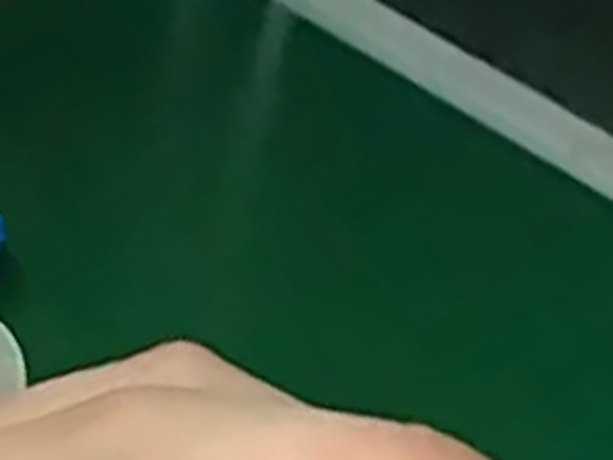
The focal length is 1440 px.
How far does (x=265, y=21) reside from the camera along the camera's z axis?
1051 mm

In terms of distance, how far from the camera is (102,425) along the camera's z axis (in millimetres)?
145

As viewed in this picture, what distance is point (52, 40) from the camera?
1027 millimetres

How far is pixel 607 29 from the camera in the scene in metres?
1.117

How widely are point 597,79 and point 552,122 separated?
19.5 centimetres

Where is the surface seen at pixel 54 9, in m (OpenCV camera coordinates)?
(-0.177, -0.156, 1.009)

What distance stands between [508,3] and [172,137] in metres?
0.268

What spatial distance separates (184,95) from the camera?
109.0 centimetres

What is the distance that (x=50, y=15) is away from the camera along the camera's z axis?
3.313ft

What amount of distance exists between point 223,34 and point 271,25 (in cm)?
3.7

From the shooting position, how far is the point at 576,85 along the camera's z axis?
1125 mm

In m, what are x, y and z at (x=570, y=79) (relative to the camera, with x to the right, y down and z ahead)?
(0.194, -0.112, 1.119)

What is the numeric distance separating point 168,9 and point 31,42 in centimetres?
10.4

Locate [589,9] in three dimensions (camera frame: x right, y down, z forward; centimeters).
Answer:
(20.6, -16.3, 111.7)

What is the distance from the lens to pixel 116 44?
3.469 ft

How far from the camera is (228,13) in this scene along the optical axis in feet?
3.462
